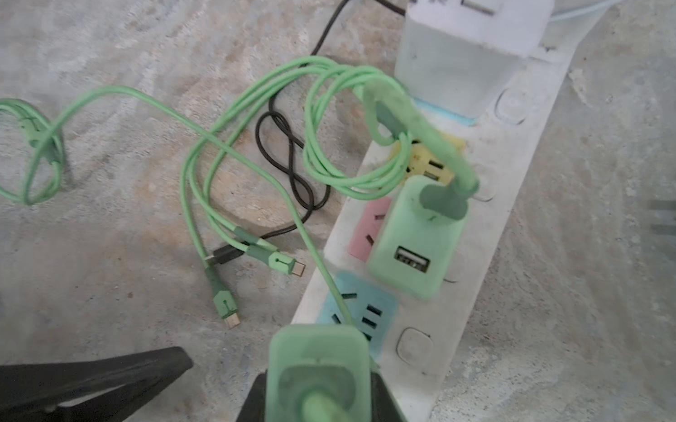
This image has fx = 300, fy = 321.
Need depth of the spot at pixel (90, 33) from the camera. (Unit: inches) Reply in plain English.

In camera coordinates, the spot at pixel (90, 33) has a depth of 9.2in.

distance from camera to the spot at pixel (131, 320) in inches? Reply in plain English.

The spot at pixel (131, 320) appears at a camera distance of 7.6in.

Tell me the depth offset from the spot at pixel (339, 356) to the spot at pixel (392, 58). (Unit: inches) Reply in plain English.

Relative to the camera, the spot at pixel (392, 58) is deeper than the spot at pixel (339, 356) by 5.3in.

nearer the camera? the spot at pixel (450, 15) or the spot at pixel (133, 234)
Reply in plain English.

Checking the spot at pixel (450, 15) against the spot at pixel (133, 234), the one with less depth is the spot at pixel (450, 15).

How far is the spot at pixel (131, 320) away from the spot at pixel (450, 15) in inches? Reply in plain English.

The estimated distance from the spot at pixel (450, 15) to the spot at pixel (131, 320) is 9.4in.

Tell me how far into the scene the spot at pixel (155, 26) sits, measured from the camera. (Unit: inches) Reply in plain English.

From the lens, the spot at pixel (155, 26) is about 9.0in away.

Not the pixel distance, the real one: how far is the spot at pixel (339, 356) from the spot at pixel (392, 58) in inches? Reply in plain English.

The spot at pixel (392, 58) lies at a distance from the spot at pixel (339, 356) of about 7.5in.

